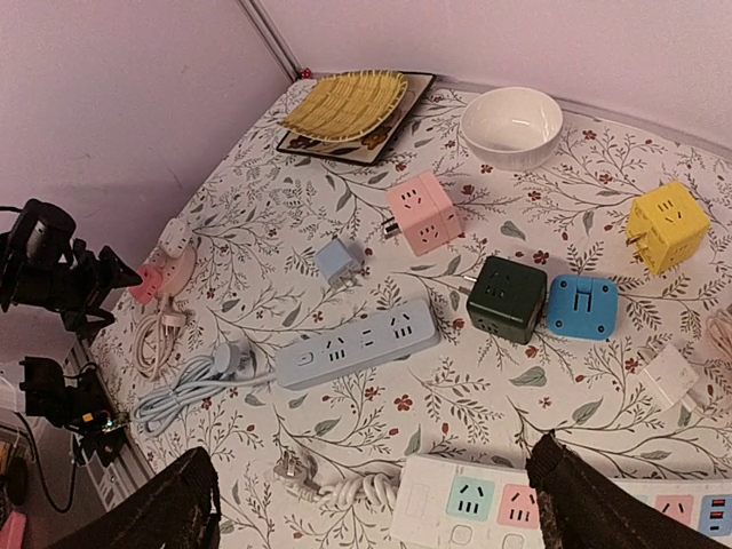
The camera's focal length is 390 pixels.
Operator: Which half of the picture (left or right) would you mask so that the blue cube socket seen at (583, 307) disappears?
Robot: right
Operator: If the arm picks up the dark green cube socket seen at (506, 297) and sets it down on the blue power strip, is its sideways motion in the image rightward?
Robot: no
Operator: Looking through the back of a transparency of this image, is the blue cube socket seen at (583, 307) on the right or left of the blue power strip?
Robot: left
